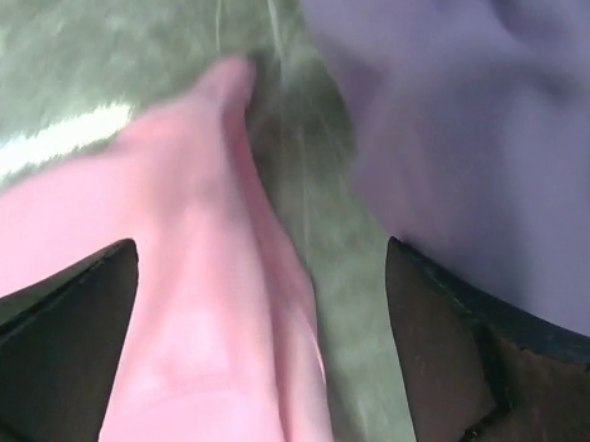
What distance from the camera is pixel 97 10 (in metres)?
0.18

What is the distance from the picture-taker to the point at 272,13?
0.18 metres

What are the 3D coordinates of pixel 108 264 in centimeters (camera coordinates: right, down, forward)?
(-4.7, 1.1, 12.3)

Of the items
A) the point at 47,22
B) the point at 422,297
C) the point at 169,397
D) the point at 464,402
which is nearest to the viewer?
the point at 464,402

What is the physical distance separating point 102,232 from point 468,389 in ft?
0.51

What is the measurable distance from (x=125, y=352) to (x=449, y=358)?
0.516 feet

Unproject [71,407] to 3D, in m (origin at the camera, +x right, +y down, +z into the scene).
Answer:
(-0.047, 0.039, 0.103)

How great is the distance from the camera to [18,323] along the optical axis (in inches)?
3.33

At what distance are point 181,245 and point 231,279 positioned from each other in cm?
2.4

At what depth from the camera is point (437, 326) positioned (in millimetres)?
102

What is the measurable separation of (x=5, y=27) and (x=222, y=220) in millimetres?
109

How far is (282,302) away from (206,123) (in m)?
0.08

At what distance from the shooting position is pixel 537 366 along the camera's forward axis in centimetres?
6.4

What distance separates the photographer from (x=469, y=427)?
0.09 m

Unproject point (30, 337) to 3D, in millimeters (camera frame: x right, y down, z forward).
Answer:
(-46, 20, 86)

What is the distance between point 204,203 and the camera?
0.19m

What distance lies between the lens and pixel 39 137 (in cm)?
19.0

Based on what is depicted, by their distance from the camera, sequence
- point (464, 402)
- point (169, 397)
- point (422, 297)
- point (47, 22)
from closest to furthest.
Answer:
point (464, 402), point (422, 297), point (47, 22), point (169, 397)

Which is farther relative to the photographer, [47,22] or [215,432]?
[215,432]

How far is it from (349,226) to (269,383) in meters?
0.07

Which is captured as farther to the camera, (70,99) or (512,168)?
(70,99)

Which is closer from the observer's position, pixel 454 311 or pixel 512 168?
pixel 454 311

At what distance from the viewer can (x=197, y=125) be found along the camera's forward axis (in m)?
0.18
